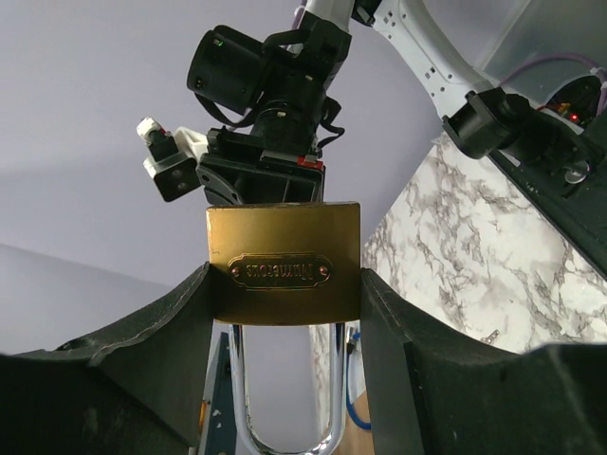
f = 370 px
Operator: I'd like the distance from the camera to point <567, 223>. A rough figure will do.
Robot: 472 millimetres
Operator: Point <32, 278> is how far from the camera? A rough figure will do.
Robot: 914 millimetres
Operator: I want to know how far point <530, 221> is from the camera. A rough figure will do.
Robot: 523 millimetres
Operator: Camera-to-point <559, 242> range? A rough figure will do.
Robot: 474 millimetres
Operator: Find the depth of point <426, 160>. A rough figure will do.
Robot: 825 millimetres
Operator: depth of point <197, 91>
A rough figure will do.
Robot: 338 millimetres
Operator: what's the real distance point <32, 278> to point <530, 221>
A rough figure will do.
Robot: 1081 millimetres
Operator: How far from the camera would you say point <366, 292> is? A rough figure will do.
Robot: 123 millimetres
